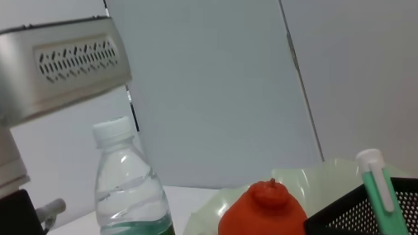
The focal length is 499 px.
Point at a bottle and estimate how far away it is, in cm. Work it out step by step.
Position in the image: (129, 192)
Opposite edges: (95, 190), (158, 177)
Span in pixels = sqrt((158 - 95)^2 + (190 - 177)^2) = 64 px
True span: about 5.4 cm
Distance = focal length * true span / span in pixels = 499 * 5.4 / 64 = 42.1 cm
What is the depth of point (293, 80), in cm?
65.4
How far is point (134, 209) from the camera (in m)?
0.407
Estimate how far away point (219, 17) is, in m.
0.735
